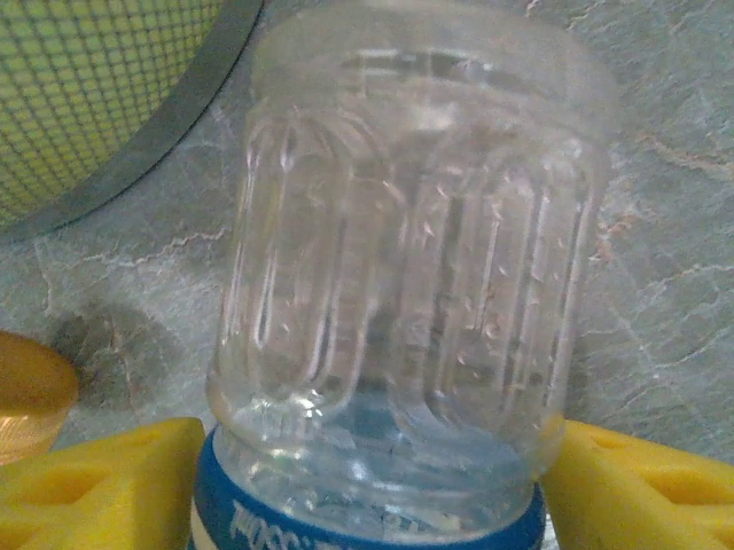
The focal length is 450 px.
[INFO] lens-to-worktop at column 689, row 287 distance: 10.8 centimetres
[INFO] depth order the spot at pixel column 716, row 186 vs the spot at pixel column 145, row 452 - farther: the spot at pixel column 716, row 186
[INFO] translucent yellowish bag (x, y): can't see any translucent yellowish bag
